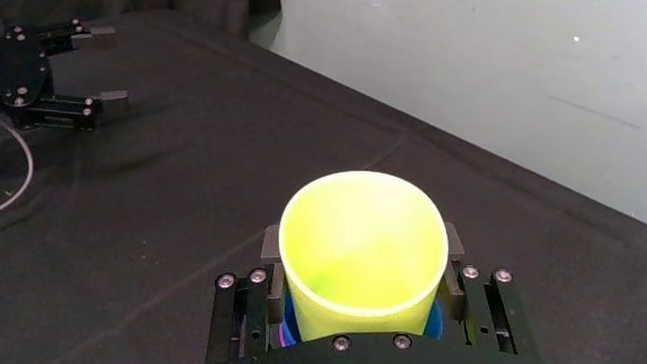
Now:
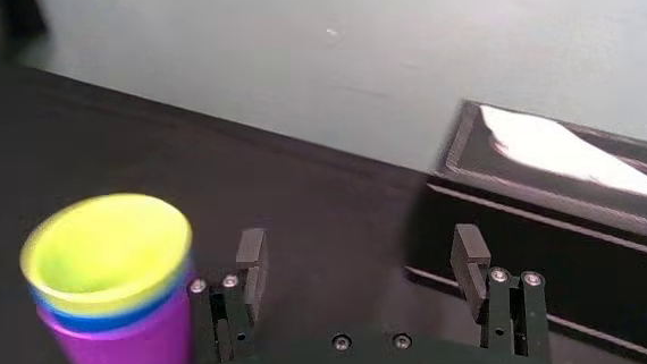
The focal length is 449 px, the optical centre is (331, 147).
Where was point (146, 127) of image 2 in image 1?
[362, 125]
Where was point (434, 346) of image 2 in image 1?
on the gripper
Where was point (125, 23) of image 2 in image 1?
[347, 8]
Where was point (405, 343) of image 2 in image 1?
on the gripper
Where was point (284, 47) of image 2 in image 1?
[512, 50]
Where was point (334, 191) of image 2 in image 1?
[571, 246]
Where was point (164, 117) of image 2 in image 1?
[380, 116]
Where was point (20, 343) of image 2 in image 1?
hidden
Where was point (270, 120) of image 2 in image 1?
[478, 128]
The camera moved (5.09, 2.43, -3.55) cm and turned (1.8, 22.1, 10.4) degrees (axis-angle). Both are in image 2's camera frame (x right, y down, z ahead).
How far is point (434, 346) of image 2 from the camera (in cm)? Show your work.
Same point in image 1: it moves with the camera, so can't triangulate
Estimated depth ≈ 12.0 cm
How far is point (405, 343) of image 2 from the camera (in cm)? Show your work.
Same point in image 1: it moves with the camera, so can't triangulate
Estimated depth ≈ 12.3 cm
